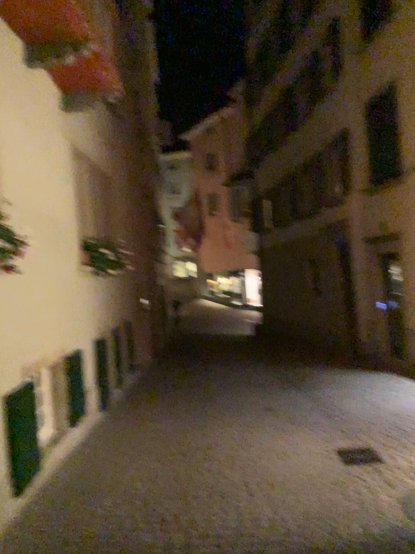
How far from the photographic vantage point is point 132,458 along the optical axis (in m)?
5.00

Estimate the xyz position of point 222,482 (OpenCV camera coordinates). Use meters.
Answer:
(0.15, 1.94, 4.24)

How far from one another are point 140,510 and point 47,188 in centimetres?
303

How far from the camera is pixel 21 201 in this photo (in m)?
3.99

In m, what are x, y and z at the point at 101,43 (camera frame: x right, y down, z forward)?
(-1.02, -2.21, 4.50)

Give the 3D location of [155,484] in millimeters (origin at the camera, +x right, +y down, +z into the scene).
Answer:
(-468, 1964, 4254)

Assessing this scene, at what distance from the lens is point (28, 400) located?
12.3ft

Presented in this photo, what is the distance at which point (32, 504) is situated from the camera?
12.9 feet

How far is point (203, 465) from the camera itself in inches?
185

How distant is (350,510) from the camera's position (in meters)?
3.59

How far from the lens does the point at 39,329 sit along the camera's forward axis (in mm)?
4309

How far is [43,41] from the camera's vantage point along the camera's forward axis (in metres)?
4.26

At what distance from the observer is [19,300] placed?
3.81m

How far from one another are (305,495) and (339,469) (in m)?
0.71

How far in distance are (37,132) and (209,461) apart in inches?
146
